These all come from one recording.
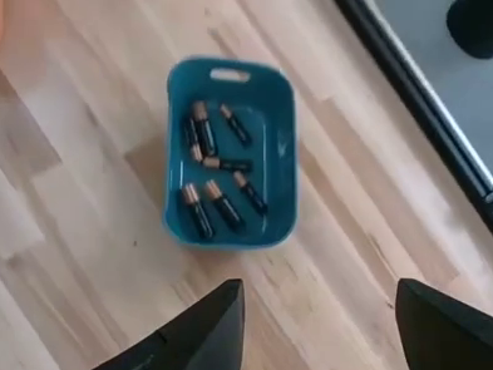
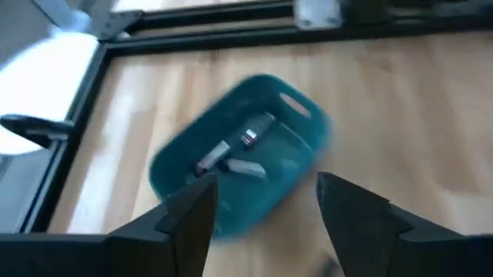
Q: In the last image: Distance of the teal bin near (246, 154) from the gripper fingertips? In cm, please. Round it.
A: About 16 cm straight-line.
